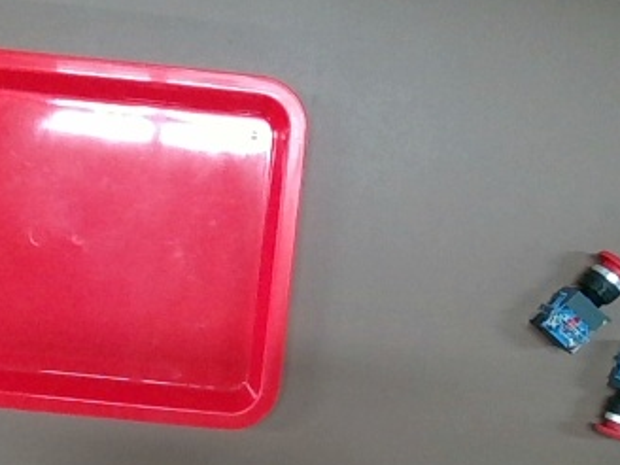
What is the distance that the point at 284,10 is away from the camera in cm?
57.4

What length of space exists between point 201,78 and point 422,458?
346mm

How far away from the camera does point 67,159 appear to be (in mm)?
555

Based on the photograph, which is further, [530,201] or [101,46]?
[530,201]

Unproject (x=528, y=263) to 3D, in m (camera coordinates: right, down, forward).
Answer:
(0.171, 0.026, 0.601)

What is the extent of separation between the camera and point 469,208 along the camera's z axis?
0.594 meters

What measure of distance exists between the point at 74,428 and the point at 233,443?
0.129 meters

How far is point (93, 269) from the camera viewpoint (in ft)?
1.835

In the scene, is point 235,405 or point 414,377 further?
point 414,377

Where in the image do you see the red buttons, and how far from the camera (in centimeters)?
(583, 295), 57.8 centimeters

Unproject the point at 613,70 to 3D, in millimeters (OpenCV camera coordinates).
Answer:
(230, -121, 604)

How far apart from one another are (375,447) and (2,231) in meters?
0.343

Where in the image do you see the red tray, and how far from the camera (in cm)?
(76, 235), 55.7 cm

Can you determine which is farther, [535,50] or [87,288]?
[535,50]

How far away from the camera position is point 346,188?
0.583 metres

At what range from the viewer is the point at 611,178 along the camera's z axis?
1.990ft

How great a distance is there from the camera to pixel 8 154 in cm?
55.0

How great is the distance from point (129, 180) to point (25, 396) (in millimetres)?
183

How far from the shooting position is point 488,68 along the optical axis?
1.945 ft
